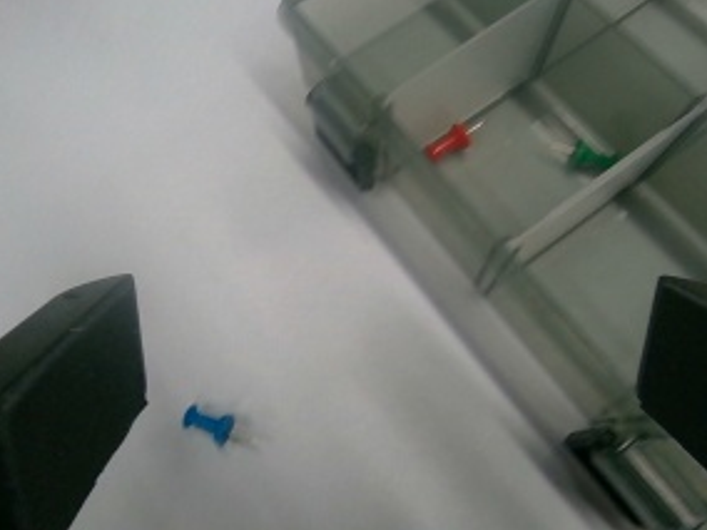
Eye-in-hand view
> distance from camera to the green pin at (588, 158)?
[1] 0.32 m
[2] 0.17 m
[2] 0.17 m
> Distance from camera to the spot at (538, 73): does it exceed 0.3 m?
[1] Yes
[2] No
[2] No
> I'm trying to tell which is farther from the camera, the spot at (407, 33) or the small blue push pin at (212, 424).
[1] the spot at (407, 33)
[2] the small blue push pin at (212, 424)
[1] the spot at (407, 33)
